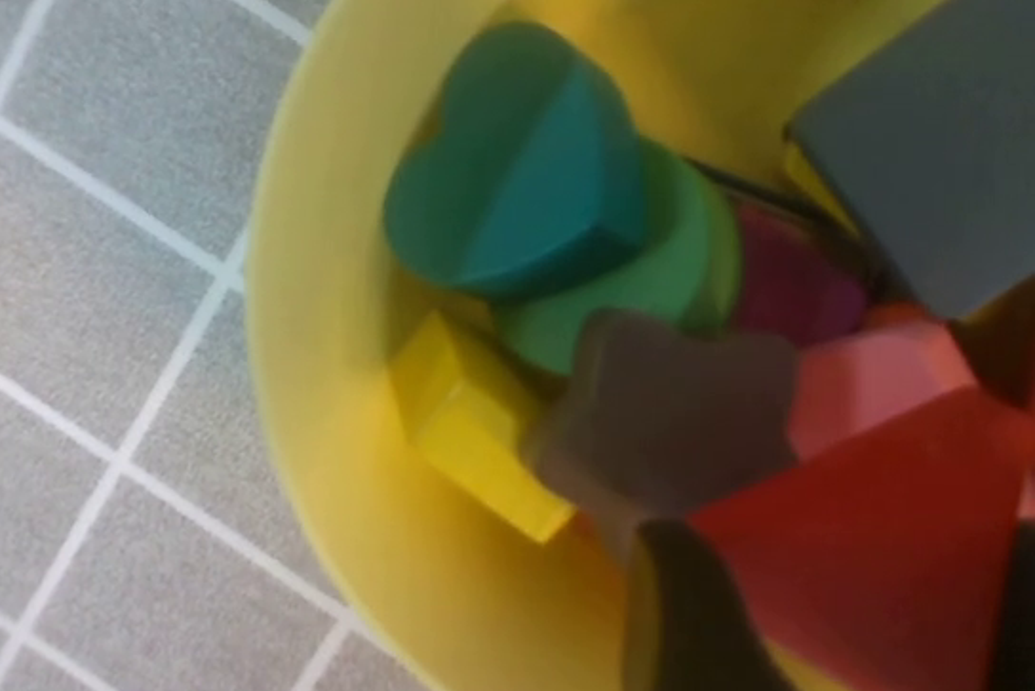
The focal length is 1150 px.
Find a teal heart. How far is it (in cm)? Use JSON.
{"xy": [512, 168], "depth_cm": 14.2}
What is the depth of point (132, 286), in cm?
19.2
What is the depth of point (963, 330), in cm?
14.4
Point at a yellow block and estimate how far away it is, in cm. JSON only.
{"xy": [474, 423], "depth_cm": 14.5}
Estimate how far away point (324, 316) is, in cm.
14.5
